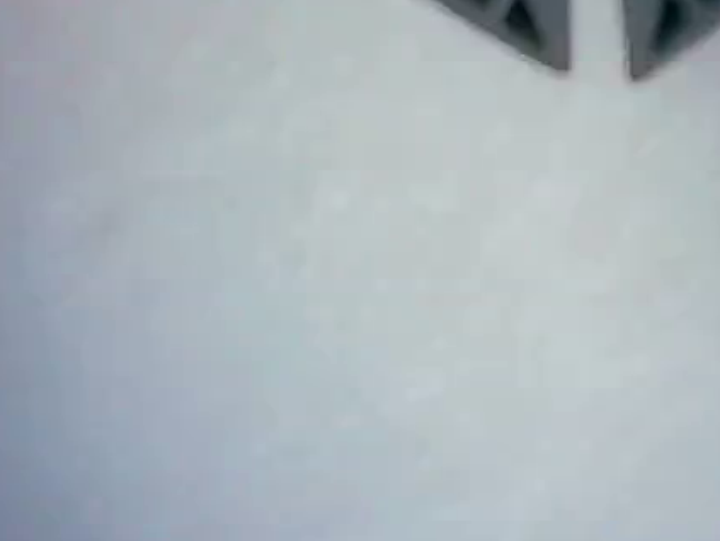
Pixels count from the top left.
<question>Give the depth of the point at (281,201) relative to the camera.</question>
<answer>~19.1 centimetres.</answer>
<question>Can you tell how far the white paper @ (242,325) is from the camera?</question>
<answer>~18.0 centimetres.</answer>
<question>How far from the camera would you say the point at (440,397) is?</question>
<answer>~16.9 centimetres.</answer>
<question>depth from camera for the point at (482,385)</question>
<answer>~16.9 centimetres.</answer>
